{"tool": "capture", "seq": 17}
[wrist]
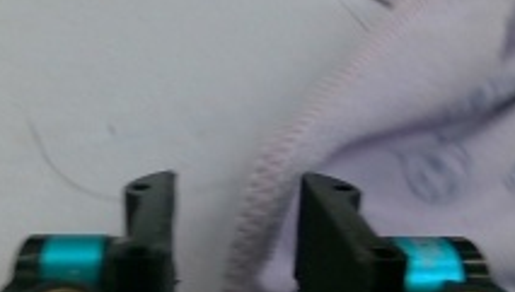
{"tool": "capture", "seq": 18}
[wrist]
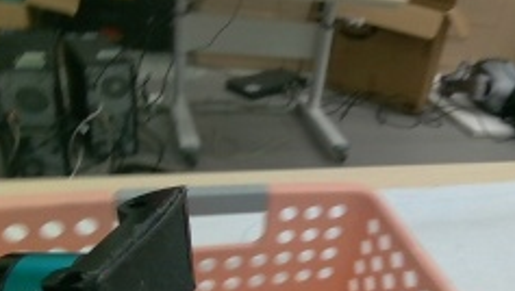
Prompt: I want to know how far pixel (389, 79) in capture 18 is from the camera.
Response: 239.0 centimeters

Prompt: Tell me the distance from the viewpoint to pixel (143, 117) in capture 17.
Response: 16.6 centimeters

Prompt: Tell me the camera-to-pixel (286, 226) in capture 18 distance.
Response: 28.5 centimeters

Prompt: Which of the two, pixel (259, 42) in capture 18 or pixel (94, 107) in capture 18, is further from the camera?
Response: pixel (259, 42) in capture 18

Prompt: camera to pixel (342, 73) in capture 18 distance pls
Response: 249.7 centimeters

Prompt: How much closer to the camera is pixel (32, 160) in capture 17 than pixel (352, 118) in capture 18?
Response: 213.6 centimeters

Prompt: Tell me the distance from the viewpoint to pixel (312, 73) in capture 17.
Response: 20.5 centimeters

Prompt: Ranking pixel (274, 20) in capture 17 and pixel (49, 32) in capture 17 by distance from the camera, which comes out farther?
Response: pixel (274, 20) in capture 17

